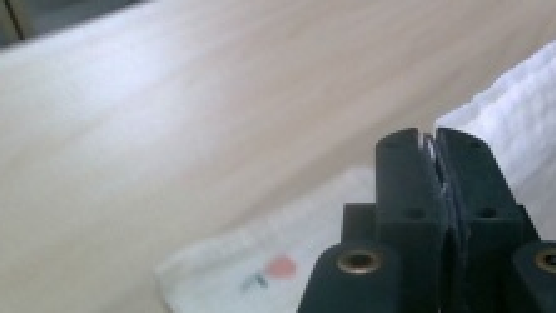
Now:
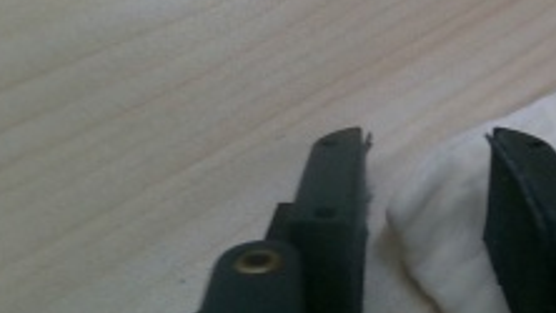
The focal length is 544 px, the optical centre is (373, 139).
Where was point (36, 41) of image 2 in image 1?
[93, 305]
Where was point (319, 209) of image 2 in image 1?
on the gripper
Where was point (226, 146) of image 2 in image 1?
out of view
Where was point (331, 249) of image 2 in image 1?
on the gripper
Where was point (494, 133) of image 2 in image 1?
on the gripper
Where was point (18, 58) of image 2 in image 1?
out of view
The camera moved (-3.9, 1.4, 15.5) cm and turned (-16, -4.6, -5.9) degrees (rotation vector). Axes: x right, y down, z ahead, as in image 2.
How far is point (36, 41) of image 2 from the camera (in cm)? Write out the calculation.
Same point in image 1: (93, 305)
Lens distortion: small
Corrected for the turn = (93, 305) rotated by (16, 4.6, 5.9) degrees = (148, 120)
Parallax in x = 148 − 36 = 112 px
Pixels from centre = 148 − 373 = -225 px
Depth = (focal length × move right − pixels from centre × move ahead) / parallax = (544 × (-3.9) − (-225) × 15.5) / 112 = (-2121.6 − (-3487.5)) / 112 = 1365.9 / 112 = 12.2 cm
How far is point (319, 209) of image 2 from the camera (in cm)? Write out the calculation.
Same point in image 1: it moves with the camera, so can't triangulate
Estimated depth ≈ 7.5 cm
